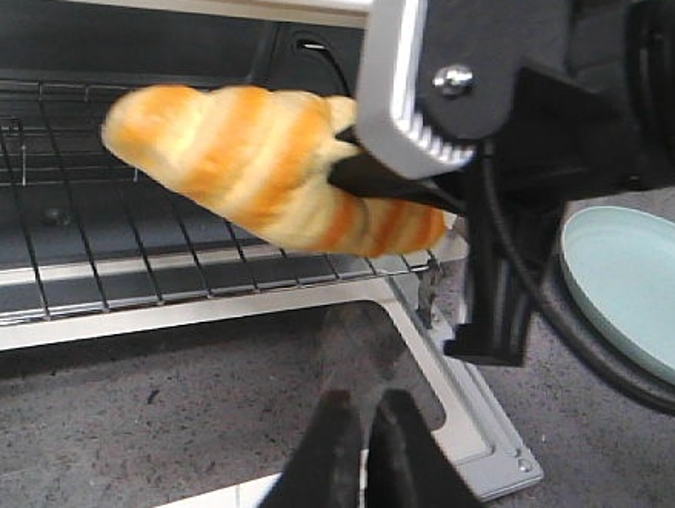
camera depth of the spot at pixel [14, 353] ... 375 millimeters
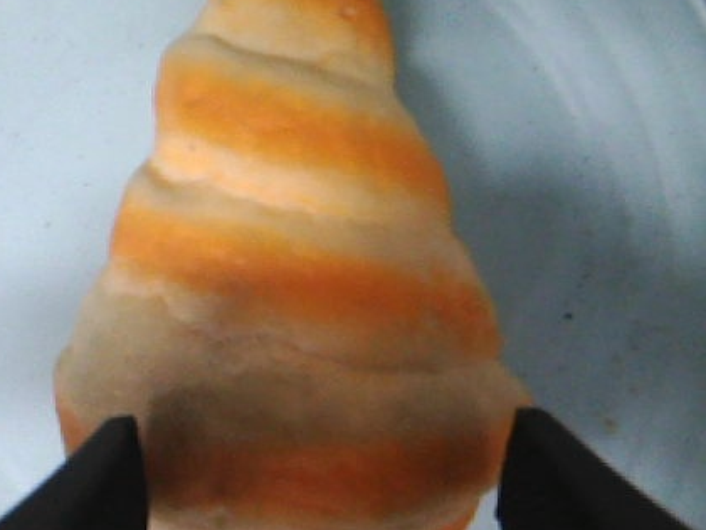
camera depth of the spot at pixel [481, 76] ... 171 millimeters
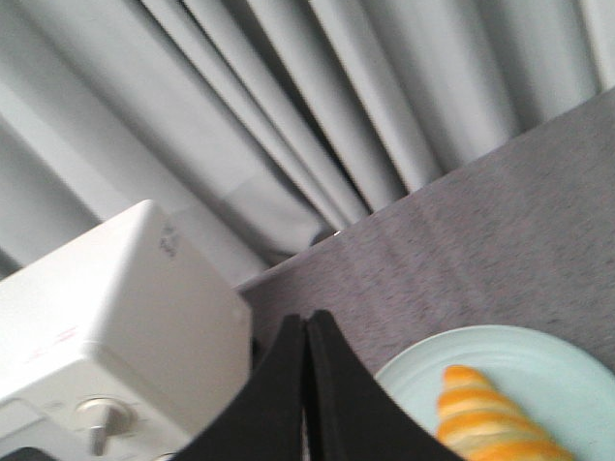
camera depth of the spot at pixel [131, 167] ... 572 millimeters
